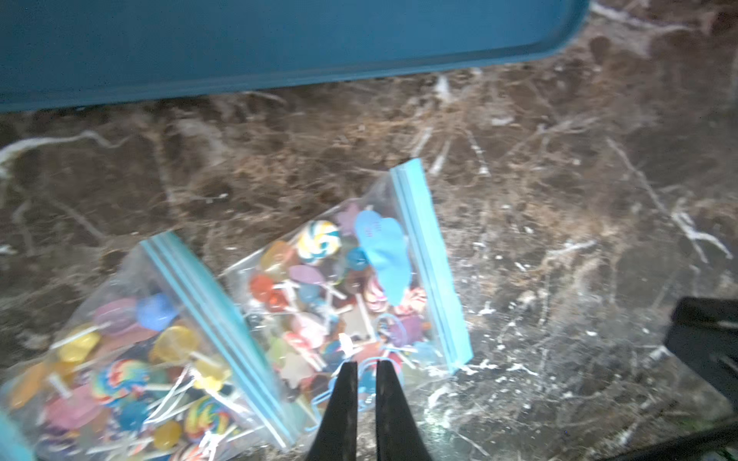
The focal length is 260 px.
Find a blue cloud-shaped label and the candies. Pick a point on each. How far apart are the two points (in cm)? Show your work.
Blue cloud-shaped label: at (383, 255), depth ≈ 16.0 cm
Candies: at (319, 241), depth ≈ 15.6 cm
Difference in the image plane ≈ 3.9 cm
Depth difference = 16.0 − 15.6 = 0.4 cm
Distance = √(difference in the image plane² + depth difference²) = √(3.9² + 0.4²) = 3.9 cm
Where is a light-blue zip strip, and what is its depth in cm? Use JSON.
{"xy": [432, 261], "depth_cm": 19.0}
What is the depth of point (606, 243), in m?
0.208
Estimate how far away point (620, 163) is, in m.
0.195
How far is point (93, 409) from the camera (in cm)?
15.0
